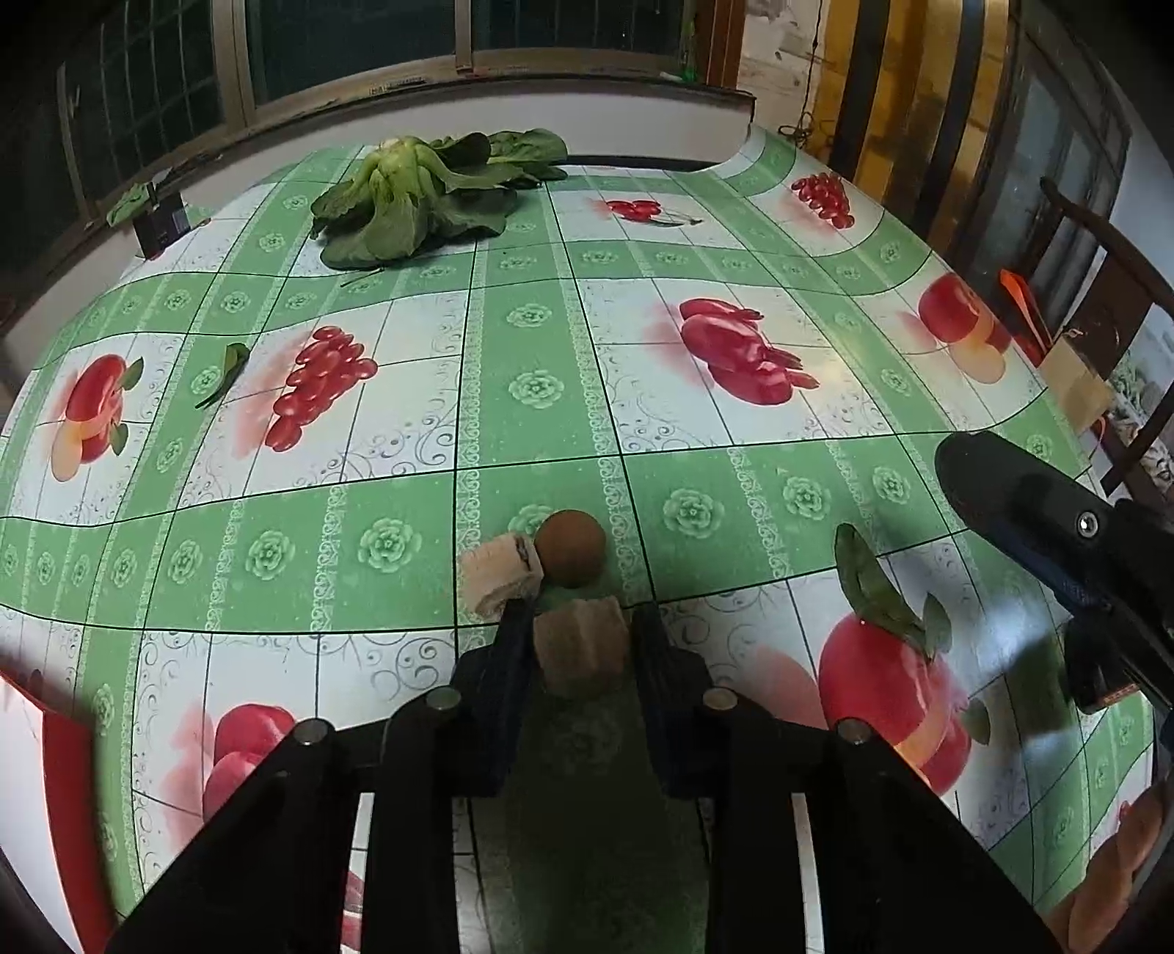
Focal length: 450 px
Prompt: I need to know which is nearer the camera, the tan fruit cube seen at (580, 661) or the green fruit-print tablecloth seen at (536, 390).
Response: The tan fruit cube.

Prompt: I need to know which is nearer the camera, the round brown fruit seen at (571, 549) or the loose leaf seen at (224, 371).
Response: The round brown fruit.

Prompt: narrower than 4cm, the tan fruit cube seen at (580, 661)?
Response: Yep.

